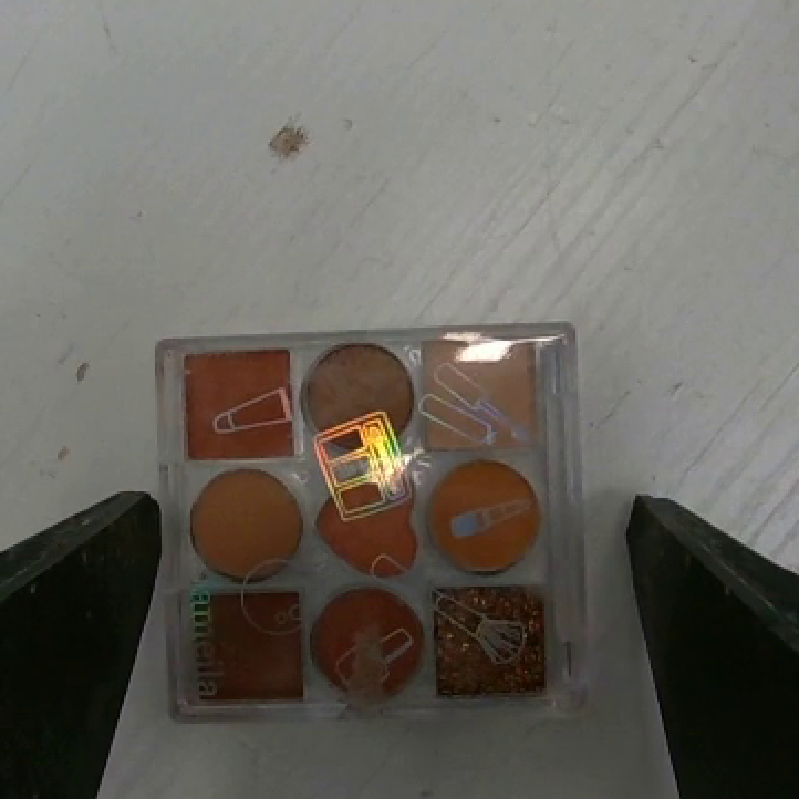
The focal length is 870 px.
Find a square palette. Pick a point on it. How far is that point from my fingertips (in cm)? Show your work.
Where the fingertips would meet: pixel (390, 518), depth ≈ 14.9 cm
Square palette: pixel (372, 488), depth ≈ 14.9 cm
Forward = object depth - fingertip depth = 14.9 - 14.9 = 0.0 cm
Right of the fingertips ≈ -0.3 cm
Down from the fingertips ≈ -0.5 cm
Total distance = sqrt(forward^2 + right^2 + down^2) = sqrt(0.0^2 + (-0.3)^2 + (-0.5)^2) = 0.6 cm
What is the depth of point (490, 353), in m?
0.149
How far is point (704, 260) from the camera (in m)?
0.151
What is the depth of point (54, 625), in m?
0.110
